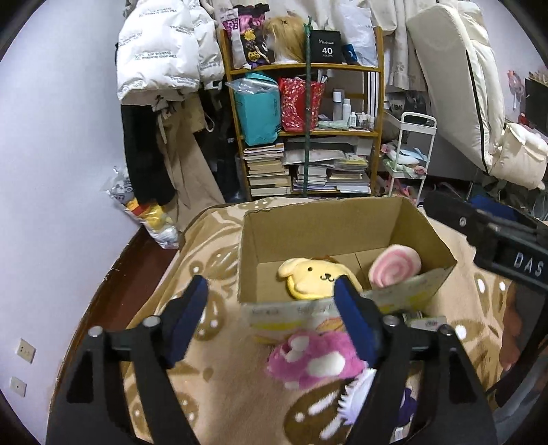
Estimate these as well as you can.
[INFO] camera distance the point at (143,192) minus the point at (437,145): -242 millimetres
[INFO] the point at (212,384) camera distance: 206 millimetres
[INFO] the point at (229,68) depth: 708 millimetres
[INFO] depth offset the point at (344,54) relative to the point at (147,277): -250 millimetres
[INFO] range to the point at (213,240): 426 millimetres
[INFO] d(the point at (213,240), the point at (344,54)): 941 millimetres
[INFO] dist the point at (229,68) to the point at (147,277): 1065 millimetres
